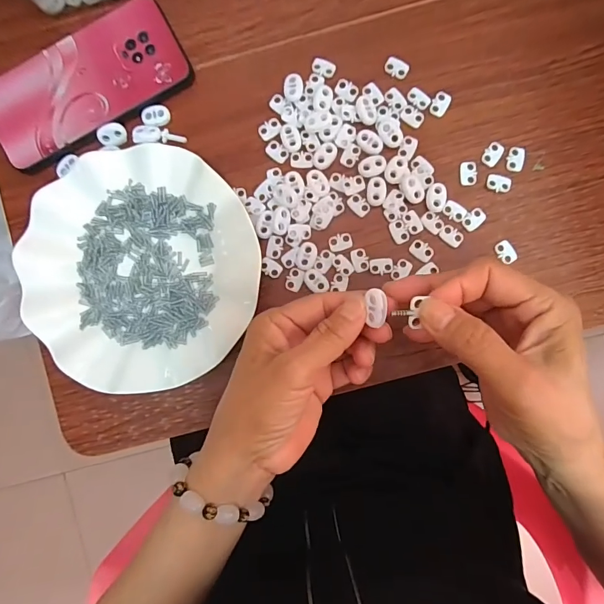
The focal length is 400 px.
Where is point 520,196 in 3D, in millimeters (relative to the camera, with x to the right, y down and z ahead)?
(177, -85, 323)

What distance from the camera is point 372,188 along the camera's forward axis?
1.070ft

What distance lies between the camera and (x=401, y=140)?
0.33 metres

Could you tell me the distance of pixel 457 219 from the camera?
0.32 meters

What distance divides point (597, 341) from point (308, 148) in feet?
2.63

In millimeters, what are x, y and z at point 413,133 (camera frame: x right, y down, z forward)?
(91, -136, 330)

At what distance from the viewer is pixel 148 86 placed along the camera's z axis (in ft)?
1.11

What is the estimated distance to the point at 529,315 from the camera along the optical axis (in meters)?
0.21

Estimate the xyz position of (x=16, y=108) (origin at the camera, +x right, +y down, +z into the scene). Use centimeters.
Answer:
(-22.8, -15.4, 33.9)

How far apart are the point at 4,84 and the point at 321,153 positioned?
0.848ft

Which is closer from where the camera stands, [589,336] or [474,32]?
[474,32]

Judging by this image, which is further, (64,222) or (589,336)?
(589,336)

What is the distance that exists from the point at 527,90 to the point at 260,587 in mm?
436

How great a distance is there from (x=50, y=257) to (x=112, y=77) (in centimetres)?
15.2

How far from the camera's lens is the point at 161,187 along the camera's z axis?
12.93 inches

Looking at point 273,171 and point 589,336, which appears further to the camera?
point 589,336

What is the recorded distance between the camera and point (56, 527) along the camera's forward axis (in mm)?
1392

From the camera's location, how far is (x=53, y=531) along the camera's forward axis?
4.546 feet

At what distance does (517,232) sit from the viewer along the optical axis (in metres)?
0.32

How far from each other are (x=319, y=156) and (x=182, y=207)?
0.385ft

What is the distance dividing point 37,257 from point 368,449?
31.2 centimetres
